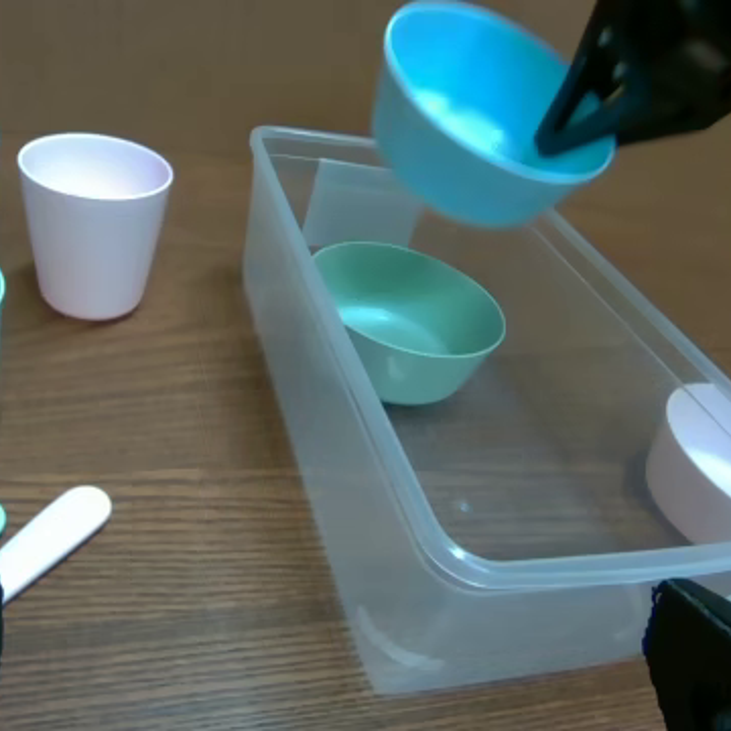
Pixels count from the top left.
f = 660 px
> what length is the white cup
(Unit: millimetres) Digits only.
102
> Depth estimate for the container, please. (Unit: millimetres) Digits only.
324
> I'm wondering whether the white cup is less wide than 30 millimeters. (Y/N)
N
